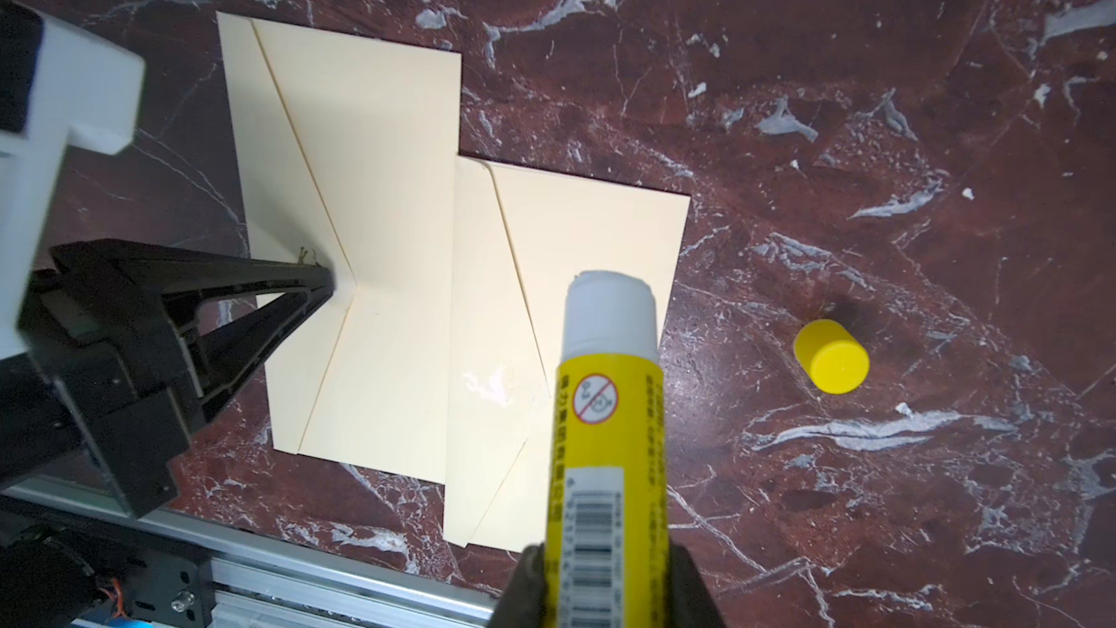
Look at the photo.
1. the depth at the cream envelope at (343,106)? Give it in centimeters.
In camera coordinates, the cream envelope at (343,106) has a depth of 20.5cm.
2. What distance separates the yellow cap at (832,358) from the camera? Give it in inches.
In camera coordinates, the yellow cap at (832,358) has a depth of 7.8in.
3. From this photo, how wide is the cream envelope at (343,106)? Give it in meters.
In reality, the cream envelope at (343,106) is 0.109m wide.
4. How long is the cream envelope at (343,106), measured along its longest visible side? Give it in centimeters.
Lengthwise, the cream envelope at (343,106) comes in at around 21.9cm.
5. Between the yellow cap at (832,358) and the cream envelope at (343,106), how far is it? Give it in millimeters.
Measured point to point, the cream envelope at (343,106) and the yellow cap at (832,358) are 248mm apart.
